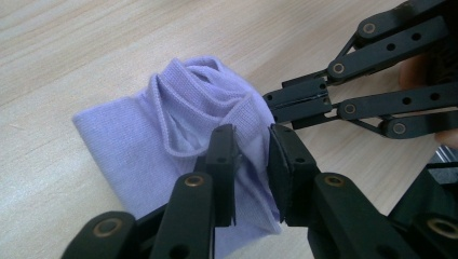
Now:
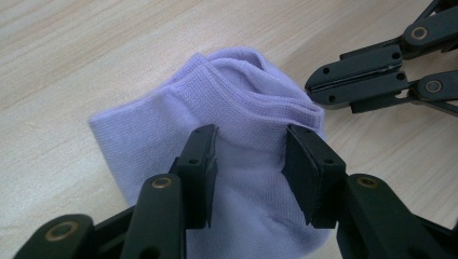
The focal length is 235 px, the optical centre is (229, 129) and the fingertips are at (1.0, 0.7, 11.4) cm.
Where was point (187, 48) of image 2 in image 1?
[162, 59]
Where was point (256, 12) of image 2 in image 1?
[223, 29]
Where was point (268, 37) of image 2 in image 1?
[233, 50]
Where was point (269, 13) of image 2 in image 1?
[234, 30]
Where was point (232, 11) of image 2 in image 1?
[202, 28]
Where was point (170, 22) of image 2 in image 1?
[147, 36]
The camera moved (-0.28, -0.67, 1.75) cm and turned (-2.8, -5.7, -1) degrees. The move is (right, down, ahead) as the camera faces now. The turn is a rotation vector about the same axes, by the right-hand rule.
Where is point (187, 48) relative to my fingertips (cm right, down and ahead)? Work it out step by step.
Match in image 1: (162, 59)
Lens distortion: small
Corrected for the turn = (162, 59) rotated by (2.8, 5.7, 1) degrees = (187, 47)
Parallax in y = 47 - 48 = -1 px, too small to triangulate
Estimated depth ≈ 12.0 cm
Right of the camera = (x - centre x) * depth / focal length = (187 - 229) * 12.0 / 235 = -2.1 cm
Down from the camera = (y - centre y) * depth / focal length = (48 - 129) * 12.0 / 235 = -4.1 cm
From the fingertips = (right, down, depth) - fingertips = (-2.1, -4.1, 12.0) - (1.0, 0.7, 11.4) = (-3.1, -4.8, 0.6) cm
Between the fingers? no
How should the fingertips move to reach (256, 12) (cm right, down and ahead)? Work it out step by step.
Match in image 1: (223, 29)
Lens distortion: small
Corrected for the turn = (223, 29) rotated by (2.8, 5.7, 1) degrees = (248, 15)
Parallax in x = 248 - 256 = -8 px, too small to triangulate
Estimated depth ≈ 13.1 cm
Right of the camera = (x - centre x) * depth / focal length = (256 - 229) * 13.1 / 235 = 1.5 cm
Down from the camera = (y - centre y) * depth / focal length = (12 - 129) * 13.1 / 235 = -6.5 cm
From the fingertips = (right, down, depth) - fingertips = (1.5, -6.5, 13.1) - (1.0, 0.7, 11.4) = (0.5, -7.2, 1.7) cm
Between the fingers? no
